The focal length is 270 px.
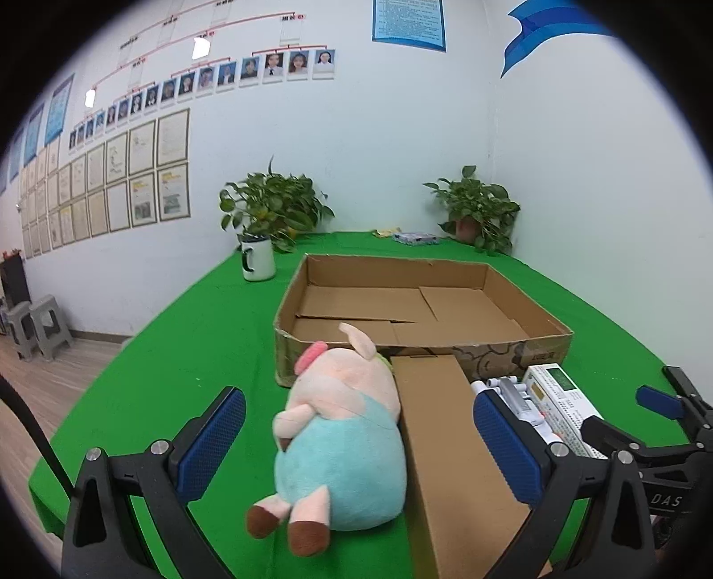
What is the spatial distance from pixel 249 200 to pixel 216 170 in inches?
15.42

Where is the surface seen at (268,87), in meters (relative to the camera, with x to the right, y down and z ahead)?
(-0.462, -1.133, 1.001)

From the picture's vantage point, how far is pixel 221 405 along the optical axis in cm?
8.6

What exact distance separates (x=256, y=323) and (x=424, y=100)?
1332 millimetres

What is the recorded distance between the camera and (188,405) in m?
0.28

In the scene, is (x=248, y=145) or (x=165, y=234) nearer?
(x=248, y=145)

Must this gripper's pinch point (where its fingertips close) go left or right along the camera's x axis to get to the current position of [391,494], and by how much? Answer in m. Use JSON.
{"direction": "right", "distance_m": 0.022}

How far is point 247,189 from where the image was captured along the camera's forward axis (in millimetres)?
1051

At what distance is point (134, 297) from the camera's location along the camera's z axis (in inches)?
56.22

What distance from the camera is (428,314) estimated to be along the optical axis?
519mm

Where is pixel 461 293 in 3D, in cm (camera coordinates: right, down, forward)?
(24.0, -3.5, 60.8)

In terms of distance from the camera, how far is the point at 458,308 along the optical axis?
537mm

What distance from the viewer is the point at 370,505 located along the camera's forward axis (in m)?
0.14

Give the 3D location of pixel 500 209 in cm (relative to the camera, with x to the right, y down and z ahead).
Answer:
(63.4, -44.5, 104.8)

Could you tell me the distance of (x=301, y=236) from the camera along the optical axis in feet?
4.09

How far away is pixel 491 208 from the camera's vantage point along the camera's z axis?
106.1cm

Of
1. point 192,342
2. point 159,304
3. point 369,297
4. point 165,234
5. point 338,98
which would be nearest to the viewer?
point 192,342

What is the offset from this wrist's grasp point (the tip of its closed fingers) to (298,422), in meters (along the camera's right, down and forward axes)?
(-0.042, 0.045, 0.048)

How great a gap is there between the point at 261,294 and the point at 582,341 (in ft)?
2.40

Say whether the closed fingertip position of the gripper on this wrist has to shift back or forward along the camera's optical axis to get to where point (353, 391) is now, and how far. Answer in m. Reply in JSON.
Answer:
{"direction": "forward", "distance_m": 0.062}

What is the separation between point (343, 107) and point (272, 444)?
1.41 metres

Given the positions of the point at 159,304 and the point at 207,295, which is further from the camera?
the point at 159,304

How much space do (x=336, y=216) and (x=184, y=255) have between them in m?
0.92

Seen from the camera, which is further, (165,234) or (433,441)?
(165,234)

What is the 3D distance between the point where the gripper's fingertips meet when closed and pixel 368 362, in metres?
0.10

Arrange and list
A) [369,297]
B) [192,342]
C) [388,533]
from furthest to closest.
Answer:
[369,297] → [192,342] → [388,533]

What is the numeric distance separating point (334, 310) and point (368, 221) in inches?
37.35
